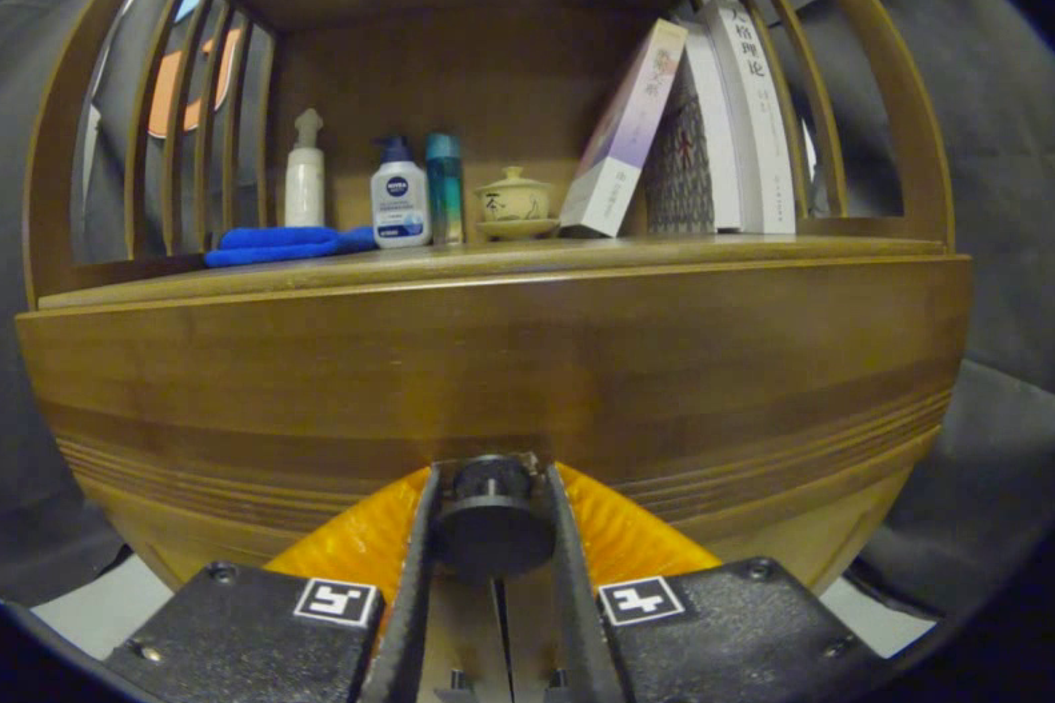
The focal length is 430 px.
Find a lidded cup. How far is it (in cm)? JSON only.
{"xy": [514, 199], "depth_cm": 40.4}
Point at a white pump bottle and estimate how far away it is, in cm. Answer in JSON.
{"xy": [304, 171], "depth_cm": 42.6}
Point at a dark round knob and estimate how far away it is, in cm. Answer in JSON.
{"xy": [494, 516], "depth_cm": 10.1}
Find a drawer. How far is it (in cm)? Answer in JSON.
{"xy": [487, 416], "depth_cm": 14.4}
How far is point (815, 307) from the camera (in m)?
0.140
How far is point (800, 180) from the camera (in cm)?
28.3
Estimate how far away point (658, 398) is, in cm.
14.5
